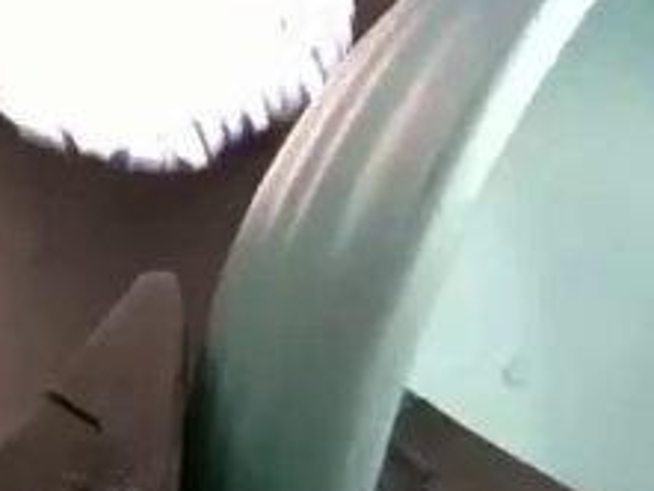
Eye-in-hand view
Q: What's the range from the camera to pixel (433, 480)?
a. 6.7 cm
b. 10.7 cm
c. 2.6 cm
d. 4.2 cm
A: a
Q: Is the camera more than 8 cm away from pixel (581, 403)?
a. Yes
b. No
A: a
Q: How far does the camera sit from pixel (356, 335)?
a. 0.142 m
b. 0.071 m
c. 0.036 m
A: b
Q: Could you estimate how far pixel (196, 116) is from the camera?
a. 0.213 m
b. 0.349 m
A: b
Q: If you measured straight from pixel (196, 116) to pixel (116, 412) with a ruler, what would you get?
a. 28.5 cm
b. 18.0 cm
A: a
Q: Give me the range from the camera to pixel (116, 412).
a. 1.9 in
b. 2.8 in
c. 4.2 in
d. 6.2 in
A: b
